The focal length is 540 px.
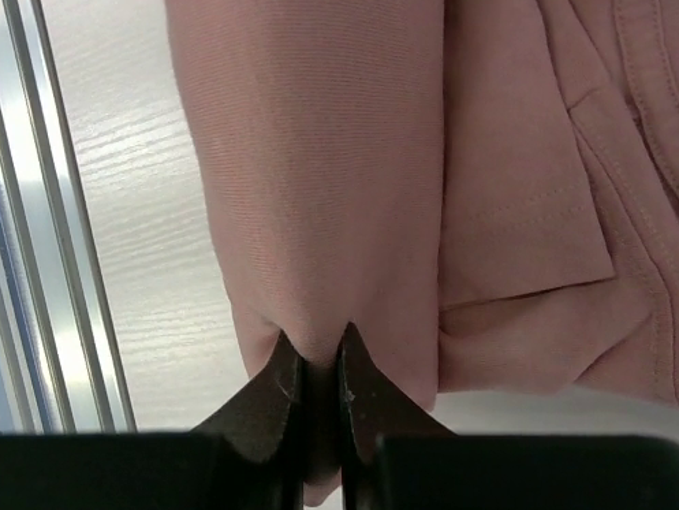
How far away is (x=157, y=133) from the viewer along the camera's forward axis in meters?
0.219

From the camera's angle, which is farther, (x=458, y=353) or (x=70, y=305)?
(x=70, y=305)

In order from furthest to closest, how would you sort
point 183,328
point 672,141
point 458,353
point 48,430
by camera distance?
point 48,430
point 183,328
point 458,353
point 672,141

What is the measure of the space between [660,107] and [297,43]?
0.100 m

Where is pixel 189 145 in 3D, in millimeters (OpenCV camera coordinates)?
(-60, -43, 212)

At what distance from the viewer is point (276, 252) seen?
0.126 m

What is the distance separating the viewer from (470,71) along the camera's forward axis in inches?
6.56

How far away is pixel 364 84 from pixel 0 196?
0.224 m

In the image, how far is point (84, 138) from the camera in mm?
238

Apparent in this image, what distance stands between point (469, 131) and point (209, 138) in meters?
0.081

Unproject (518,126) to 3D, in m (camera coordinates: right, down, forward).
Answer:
(0.053, -0.038, 0.160)

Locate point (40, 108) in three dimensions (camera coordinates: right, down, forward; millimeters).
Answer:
(-140, -68, 246)

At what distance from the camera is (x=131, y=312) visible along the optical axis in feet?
0.784

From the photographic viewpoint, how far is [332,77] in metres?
0.127

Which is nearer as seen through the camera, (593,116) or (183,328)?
(593,116)

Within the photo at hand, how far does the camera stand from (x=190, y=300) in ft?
0.731

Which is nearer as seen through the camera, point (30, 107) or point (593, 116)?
point (593, 116)

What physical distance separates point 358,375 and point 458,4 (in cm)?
12.2

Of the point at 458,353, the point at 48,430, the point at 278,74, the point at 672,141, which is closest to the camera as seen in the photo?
the point at 278,74

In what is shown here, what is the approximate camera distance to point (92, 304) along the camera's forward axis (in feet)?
0.817

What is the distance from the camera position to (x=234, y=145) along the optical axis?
12.9 centimetres

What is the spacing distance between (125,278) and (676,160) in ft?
0.698
